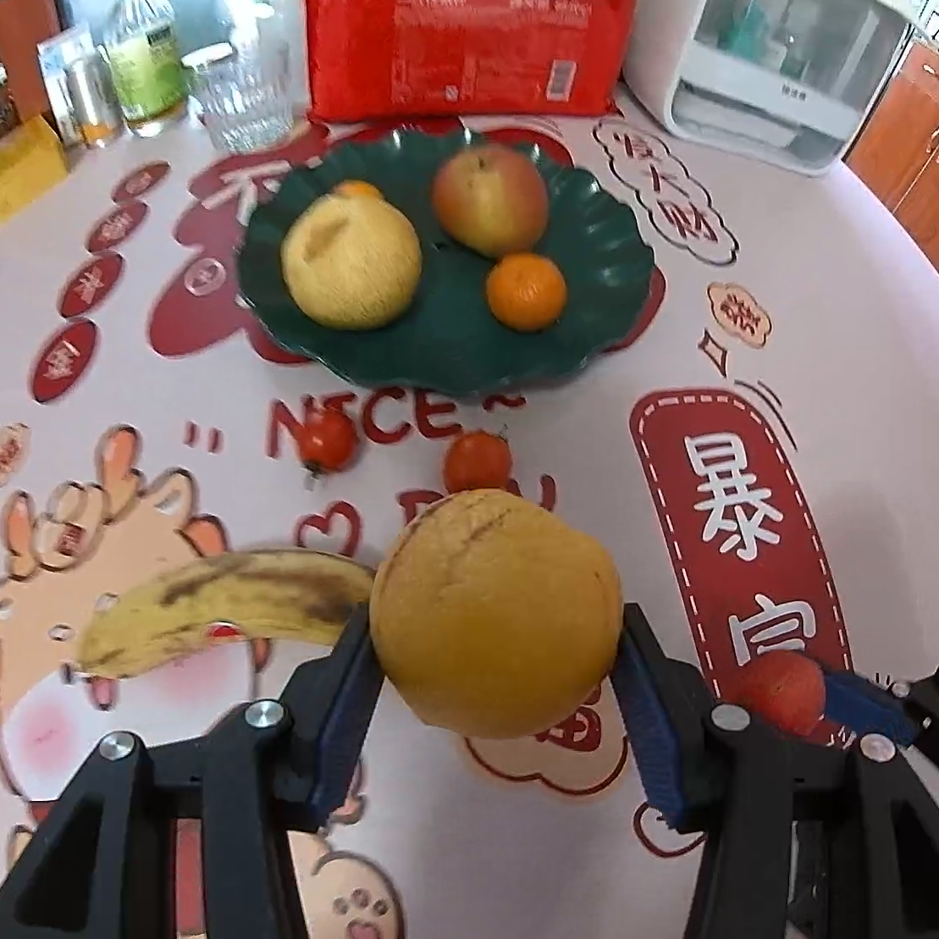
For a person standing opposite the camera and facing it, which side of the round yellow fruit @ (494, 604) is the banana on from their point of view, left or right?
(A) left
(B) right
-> B
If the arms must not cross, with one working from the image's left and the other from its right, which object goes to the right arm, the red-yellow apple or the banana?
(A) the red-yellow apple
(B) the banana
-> A
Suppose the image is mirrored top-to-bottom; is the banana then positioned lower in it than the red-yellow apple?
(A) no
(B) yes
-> A
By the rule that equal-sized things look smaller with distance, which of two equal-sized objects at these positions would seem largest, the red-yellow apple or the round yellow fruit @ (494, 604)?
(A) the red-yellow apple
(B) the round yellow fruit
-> B
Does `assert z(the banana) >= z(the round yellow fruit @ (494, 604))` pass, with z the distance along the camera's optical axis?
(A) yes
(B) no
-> A
